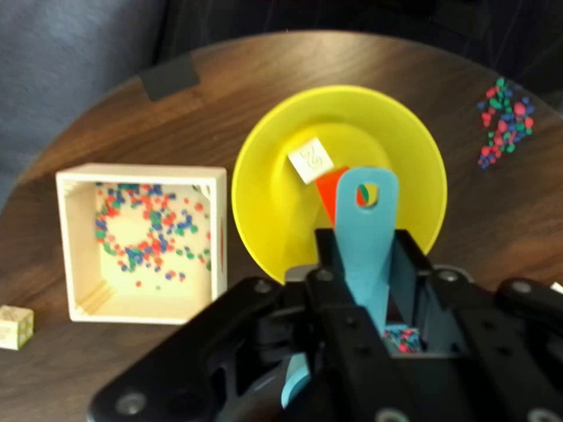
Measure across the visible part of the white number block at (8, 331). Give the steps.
Actual size ≈ 4.1 cm
Edges: (6, 348), (12, 307)
Size in pixels = √((12 − 6)² + (348 − 307)²) = 41 px
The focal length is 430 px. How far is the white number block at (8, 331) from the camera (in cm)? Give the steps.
Distance from the camera = focal length × actual size / size in pixels = 430 × 4.1 / 41 = 43.0 cm
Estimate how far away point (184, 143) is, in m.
0.411
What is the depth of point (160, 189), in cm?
41.6
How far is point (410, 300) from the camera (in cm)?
13.9
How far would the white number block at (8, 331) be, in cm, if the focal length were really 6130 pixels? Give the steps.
Distance from the camera = focal length × actual size / size in pixels = 6130 × 4.1 / 41 = 613.0 cm
